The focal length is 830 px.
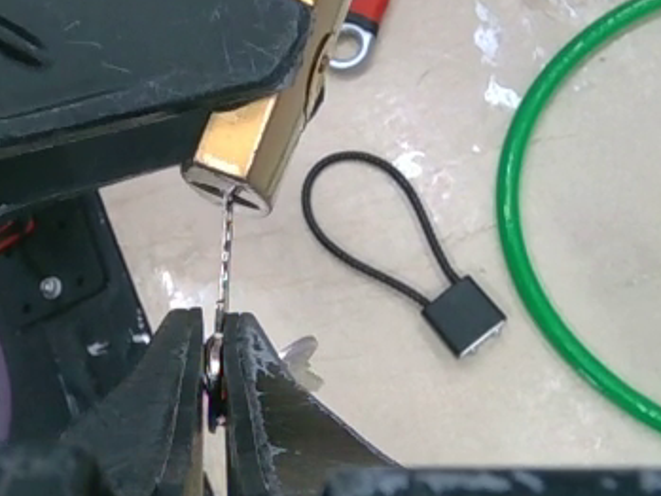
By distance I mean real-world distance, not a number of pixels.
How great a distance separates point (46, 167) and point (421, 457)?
1.085 feet

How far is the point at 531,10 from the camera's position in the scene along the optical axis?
1.609 feet

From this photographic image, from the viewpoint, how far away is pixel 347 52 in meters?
0.503

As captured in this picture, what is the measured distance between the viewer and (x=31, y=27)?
0.358ft

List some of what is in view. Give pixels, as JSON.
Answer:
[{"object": "key", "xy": [228, 258]}]

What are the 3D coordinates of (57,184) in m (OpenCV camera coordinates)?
(-0.060, -0.014, 0.173)

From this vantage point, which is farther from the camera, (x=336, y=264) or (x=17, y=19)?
(x=336, y=264)

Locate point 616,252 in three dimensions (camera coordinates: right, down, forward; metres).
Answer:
(0.149, 0.001, 0.458)

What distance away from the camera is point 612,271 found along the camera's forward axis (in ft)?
1.499

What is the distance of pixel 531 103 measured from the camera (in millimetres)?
472

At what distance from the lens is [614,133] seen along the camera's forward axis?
1.540 feet

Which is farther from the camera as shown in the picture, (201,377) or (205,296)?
(205,296)

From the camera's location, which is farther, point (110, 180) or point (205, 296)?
point (205, 296)

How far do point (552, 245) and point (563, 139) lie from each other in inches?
2.38

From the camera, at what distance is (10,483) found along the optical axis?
32mm

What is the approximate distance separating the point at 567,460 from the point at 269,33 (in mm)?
383

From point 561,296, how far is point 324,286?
0.421ft

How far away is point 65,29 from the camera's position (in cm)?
10.9
